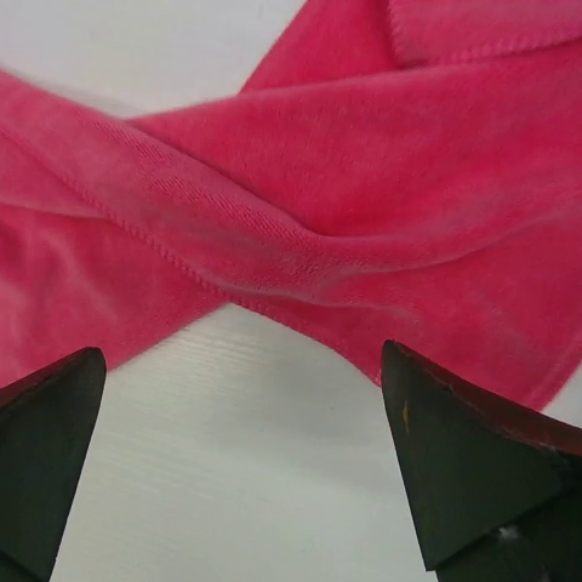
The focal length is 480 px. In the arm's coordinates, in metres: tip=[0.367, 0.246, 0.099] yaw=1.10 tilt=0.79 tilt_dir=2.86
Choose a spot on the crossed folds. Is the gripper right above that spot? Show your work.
Crossed folds: pixel (353, 182)
Going straight down, the gripper lands at: (274, 323)
Gap right in the image: about 0.034 m
Gap up in the image: about 0.060 m
Image right, in the arm's axes = (cos(yaw), sin(yaw)) = (cos(1.10), sin(1.10)) = (0.454, 0.891)
Image up, in the arm's axes = (-sin(yaw), cos(yaw)) = (-0.891, 0.454)
Move = gap right * image right + gap up * image up = 0.034 * (0.454, 0.891) + 0.060 * (-0.891, 0.454) = (-0.038, 0.058) m
Goal = tip + move = (0.367, 0.246) + (-0.038, 0.058) = (0.329, 0.304) m
Distance to move = sqrt((-0.038)^2 + 0.058^2) = 0.069 m
Lined up (within 0.02 m)? 0.069 >= 0.02, so no
